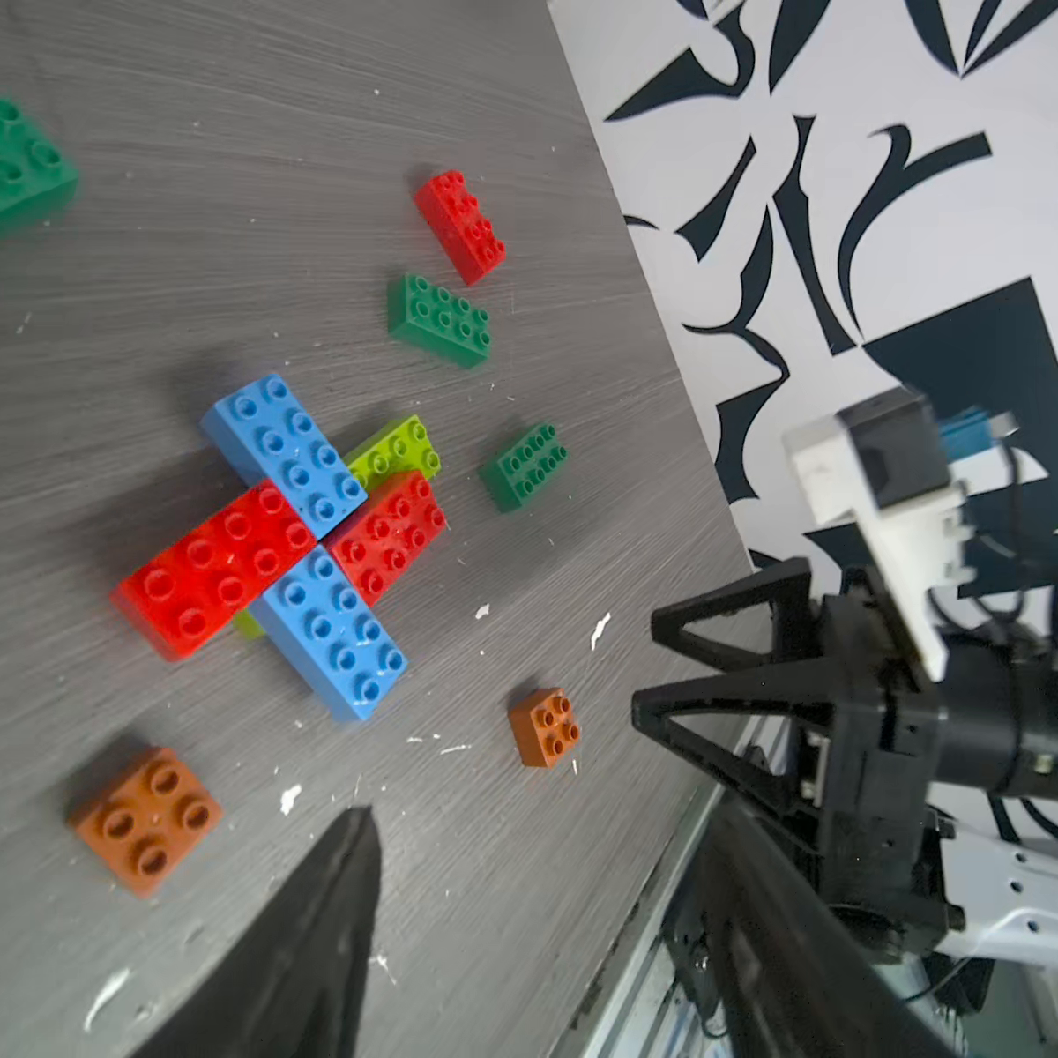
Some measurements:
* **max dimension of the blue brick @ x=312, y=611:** 6.2 centimeters.
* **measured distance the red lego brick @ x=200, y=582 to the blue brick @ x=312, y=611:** 4.3 centimeters.
